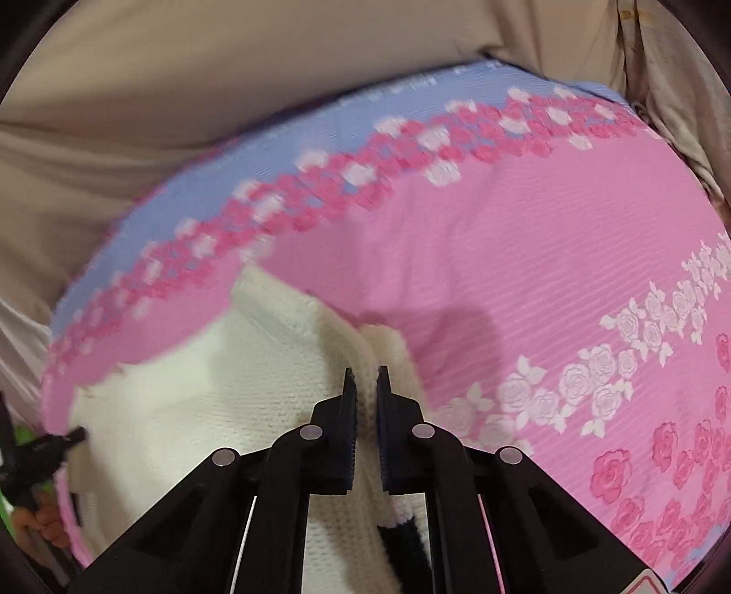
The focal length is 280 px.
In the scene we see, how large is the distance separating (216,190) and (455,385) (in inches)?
14.81

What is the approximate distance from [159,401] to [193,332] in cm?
7.4

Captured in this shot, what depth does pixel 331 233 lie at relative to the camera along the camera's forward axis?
23.2 centimetres

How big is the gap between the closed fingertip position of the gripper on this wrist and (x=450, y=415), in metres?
0.058

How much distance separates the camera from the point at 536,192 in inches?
7.84

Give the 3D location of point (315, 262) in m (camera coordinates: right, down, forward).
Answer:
(-0.041, -0.036, 0.223)

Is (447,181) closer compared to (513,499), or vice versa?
(513,499)

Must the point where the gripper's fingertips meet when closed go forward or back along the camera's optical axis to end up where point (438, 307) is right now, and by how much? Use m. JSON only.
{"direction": "forward", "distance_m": 0.052}

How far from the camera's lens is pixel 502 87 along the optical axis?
268 mm

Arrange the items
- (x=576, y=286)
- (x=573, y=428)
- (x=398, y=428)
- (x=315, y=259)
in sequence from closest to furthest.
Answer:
1. (x=398, y=428)
2. (x=573, y=428)
3. (x=576, y=286)
4. (x=315, y=259)

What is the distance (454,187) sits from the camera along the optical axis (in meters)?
0.222

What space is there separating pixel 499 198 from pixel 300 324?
7.32 inches

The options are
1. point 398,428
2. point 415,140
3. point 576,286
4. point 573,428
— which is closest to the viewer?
point 398,428

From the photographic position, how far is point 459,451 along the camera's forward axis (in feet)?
0.217

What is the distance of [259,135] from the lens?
1.247 ft

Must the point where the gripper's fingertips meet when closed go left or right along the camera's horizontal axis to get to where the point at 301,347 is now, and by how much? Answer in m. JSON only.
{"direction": "left", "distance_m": 0.038}

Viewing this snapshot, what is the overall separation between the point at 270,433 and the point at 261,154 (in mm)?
354

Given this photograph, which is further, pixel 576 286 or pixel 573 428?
pixel 576 286

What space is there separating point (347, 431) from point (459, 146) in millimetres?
277

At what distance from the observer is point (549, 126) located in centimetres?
22.9

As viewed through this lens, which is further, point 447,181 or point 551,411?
point 447,181

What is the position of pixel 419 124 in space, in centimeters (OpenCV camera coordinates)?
(6.0, -20.8, 26.9)

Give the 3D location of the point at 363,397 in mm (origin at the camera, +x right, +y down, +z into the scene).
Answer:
(-1, 36, 109)

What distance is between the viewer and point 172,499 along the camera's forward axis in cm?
4.5

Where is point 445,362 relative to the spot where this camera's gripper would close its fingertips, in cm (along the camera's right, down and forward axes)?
(4.7, -0.3, 3.5)

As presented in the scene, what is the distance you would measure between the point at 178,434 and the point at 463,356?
21.3 cm

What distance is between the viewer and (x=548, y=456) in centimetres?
12.3
